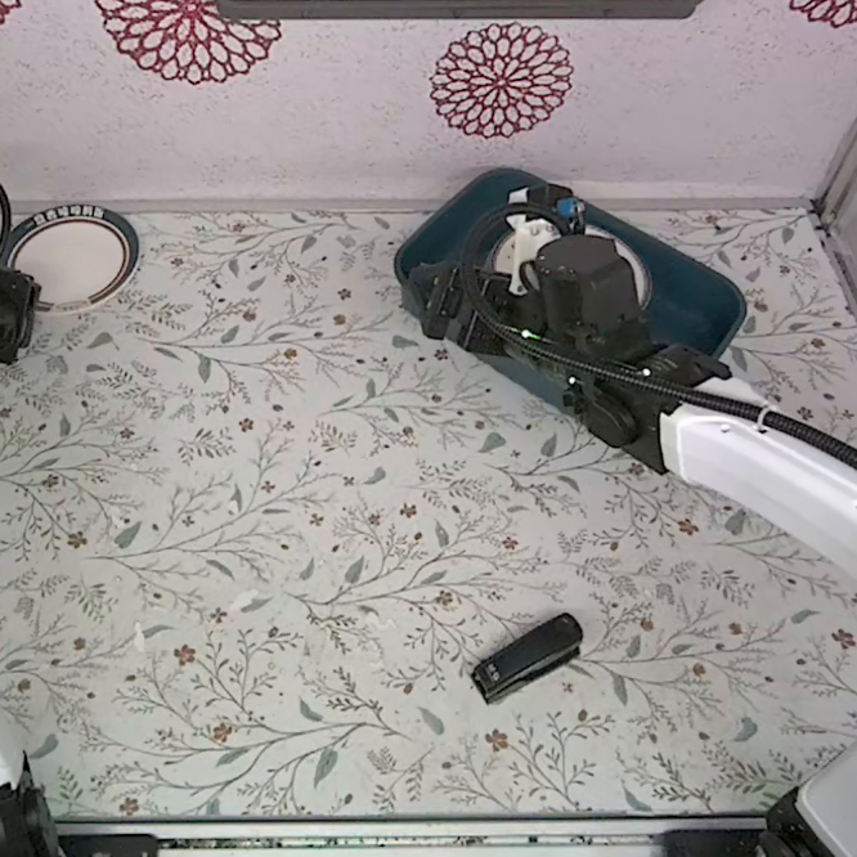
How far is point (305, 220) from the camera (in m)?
1.237
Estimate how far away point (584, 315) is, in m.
0.676
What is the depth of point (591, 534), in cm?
95.3
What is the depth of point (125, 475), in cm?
99.8
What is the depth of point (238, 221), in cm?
123.6
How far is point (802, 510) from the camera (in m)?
0.540
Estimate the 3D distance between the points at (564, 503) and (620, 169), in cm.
49.8
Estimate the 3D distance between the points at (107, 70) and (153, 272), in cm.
24.8
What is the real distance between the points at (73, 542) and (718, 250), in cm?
83.8
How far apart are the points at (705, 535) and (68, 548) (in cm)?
63.3
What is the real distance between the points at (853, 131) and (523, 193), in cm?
65.0
